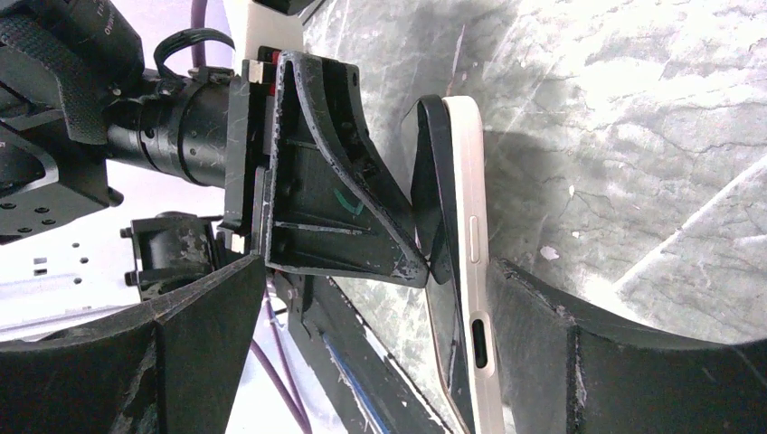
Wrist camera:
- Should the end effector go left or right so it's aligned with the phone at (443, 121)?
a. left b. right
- b. right
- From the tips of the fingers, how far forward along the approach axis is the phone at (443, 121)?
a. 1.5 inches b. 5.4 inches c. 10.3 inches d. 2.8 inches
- a. 1.5 inches
